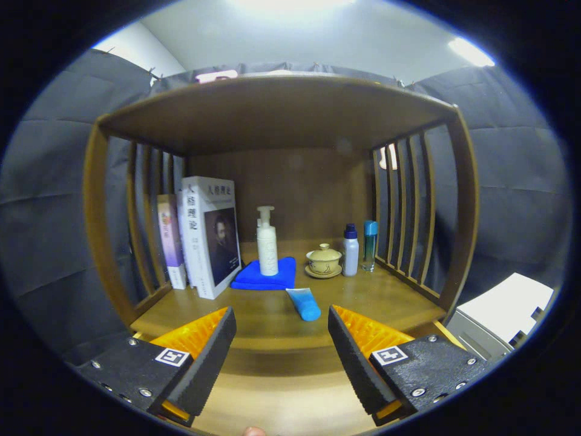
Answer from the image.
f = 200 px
[INFO] the blue cloth @ x=264, y=283 distance from lens (millimeters): 395
[INFO] distance from camera to point x=275, y=112 (millimeters): 265
[INFO] distance from camera to point x=311, y=269 (millimeters): 447
[INFO] point x=188, y=314 camera distance (millimeters): 274
[INFO] camera proximity point x=300, y=186 vs point x=313, y=287: point x=313, y=287
[INFO] point-to-point distance the blue cloth @ x=264, y=283–point x=300, y=186 (millimeters): 299
[INFO] viewer distance to point x=363, y=260 (millimeters): 502
